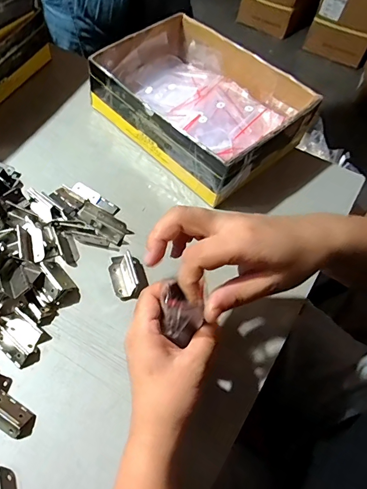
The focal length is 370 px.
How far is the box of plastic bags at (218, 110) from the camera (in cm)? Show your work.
Opposite edges: (129, 36), (278, 161)
Actual size ≈ 26.5 cm
Size in the image = √((278 − 129)² + (161 − 36)²) = 194 px
Distance from the camera = focal length × actual size ÷ size in the image = 370 × 26.5 ÷ 194 = 50.5 cm
